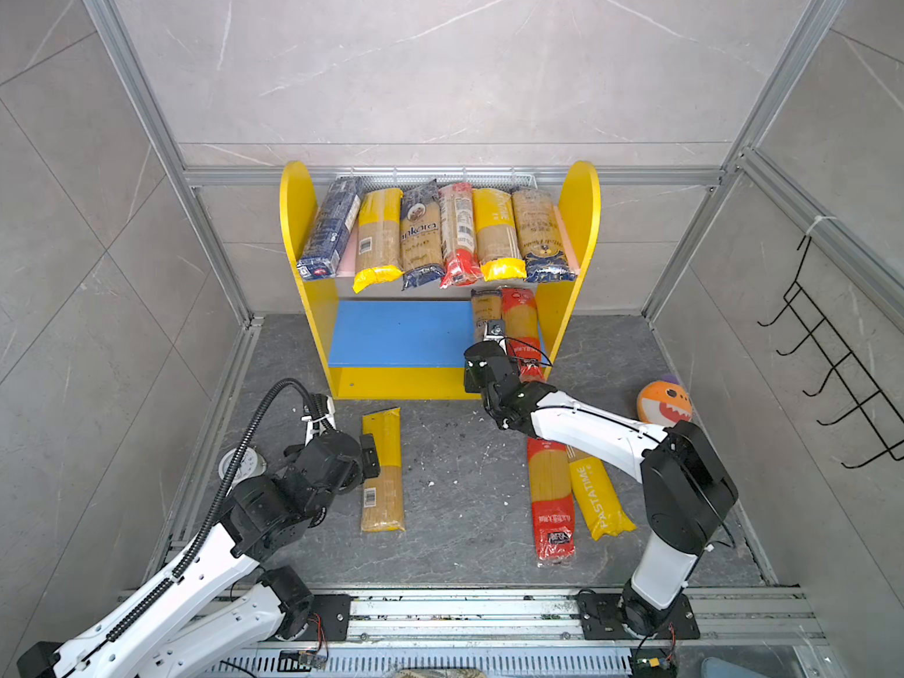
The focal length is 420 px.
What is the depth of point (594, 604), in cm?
76.0
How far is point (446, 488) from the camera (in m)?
0.903
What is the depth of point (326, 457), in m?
0.500
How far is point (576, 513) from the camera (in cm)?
86.7
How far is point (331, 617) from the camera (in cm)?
74.3
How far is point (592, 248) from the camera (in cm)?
70.2
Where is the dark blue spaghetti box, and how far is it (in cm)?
(330, 220), 75.1 cm
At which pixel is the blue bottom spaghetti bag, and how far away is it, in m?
(546, 257), 0.701 m
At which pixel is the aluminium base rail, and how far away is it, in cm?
(517, 625), 74.3 cm
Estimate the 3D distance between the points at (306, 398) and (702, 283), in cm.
101.1
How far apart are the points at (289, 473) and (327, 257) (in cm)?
34.2
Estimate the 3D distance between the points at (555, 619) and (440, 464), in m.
0.356
